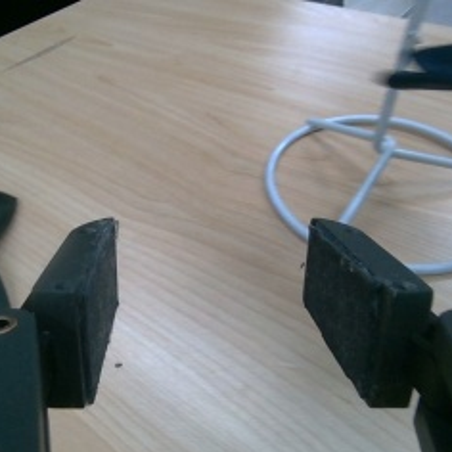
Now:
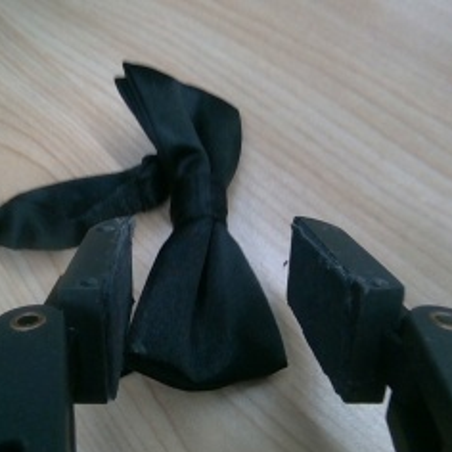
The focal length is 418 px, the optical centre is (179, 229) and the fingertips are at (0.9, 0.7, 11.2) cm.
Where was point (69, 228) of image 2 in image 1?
out of view
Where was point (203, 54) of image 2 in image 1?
[3, 171]
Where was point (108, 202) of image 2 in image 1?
out of view
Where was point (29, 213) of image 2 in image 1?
out of view
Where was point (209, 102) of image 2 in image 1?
out of view
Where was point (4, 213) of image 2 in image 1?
out of view
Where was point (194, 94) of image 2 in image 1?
out of view
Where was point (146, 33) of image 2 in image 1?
out of view
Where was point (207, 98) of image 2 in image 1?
out of view
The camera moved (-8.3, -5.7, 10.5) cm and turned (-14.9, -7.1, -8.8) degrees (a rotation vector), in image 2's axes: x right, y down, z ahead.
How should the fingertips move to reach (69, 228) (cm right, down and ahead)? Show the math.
In image 1: out of view, so can't triangulate
Estimated depth: about 12.5 cm
Right of the camera = (x - centre x) * depth / focal length = (69 - 179) * 12.5 / 418 = -3.3 cm
Down from the camera = (y - centre y) * depth / focal length = (228 - 229) * 12.5 / 418 = 0.0 cm
Offset = (right, down, depth) - fingertips = (-3.3, 0.0, 12.5) - (0.9, 0.7, 11.2) = (-4.2, -0.7, 1.3) cm
Is that point where the fingertips would close? maybe
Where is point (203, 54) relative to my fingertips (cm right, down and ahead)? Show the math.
In image 1: (3, 171)
Lens distortion: small
Without the rotation = (3, 171) rotated by (14.9, 7.1, 8.8) degrees = (70, 35)
Disparity in x = 70 - 203 = -133 px
Pixels from centre = 70 - 179 = -109 px
Depth = (focal length * move right - pixels from centre * move ahead) / disparity = (418 * (-8.3) - (-109) * 10.5) / (-133) = (-3469.4 - (-1144.5)) / (-133) = -2324.9 / (-133) = 17.5 cm
Right of the camera = (x - centre x) * depth / focal length = (203 - 179) * 17.5 / 418 = 1.0 cm
Down from the camera = (y - centre y) * depth / focal length = (54 - 229) * 17.5 / 418 = -7.3 cm
Offset = (right, down, depth) - fingertips = (1.0, -7.3, 17.5) - (0.9, 0.7, 11.2) = (0.1, -8.0, 6.3) cm
Is that point where the fingertips would close? no
